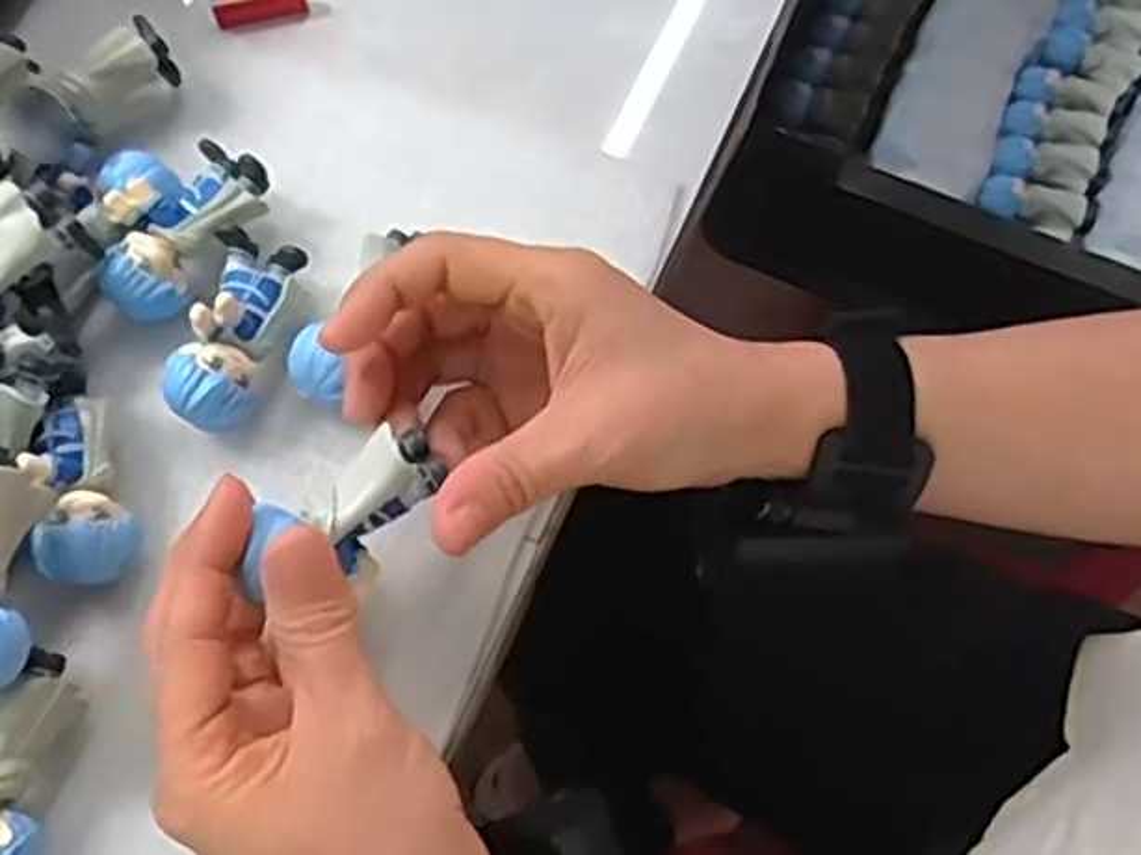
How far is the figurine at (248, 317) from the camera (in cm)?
34.8
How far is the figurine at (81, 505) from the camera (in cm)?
32.8
